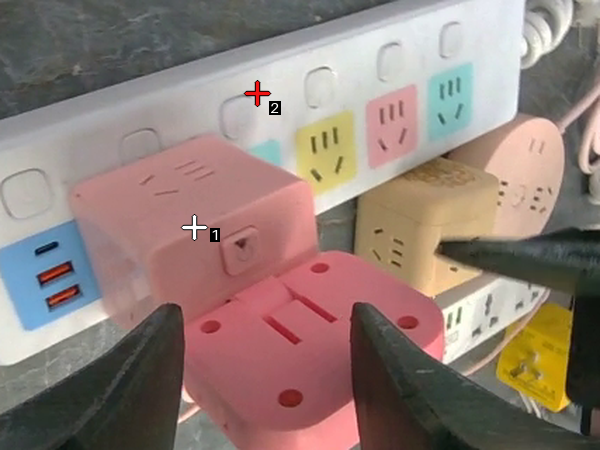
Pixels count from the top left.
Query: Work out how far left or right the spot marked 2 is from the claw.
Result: Left: 3 millimeters.
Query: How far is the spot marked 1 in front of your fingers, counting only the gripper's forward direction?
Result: 28 millimeters.
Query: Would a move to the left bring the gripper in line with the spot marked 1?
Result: Yes.
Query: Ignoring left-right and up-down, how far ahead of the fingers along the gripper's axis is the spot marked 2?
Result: 113 millimeters.
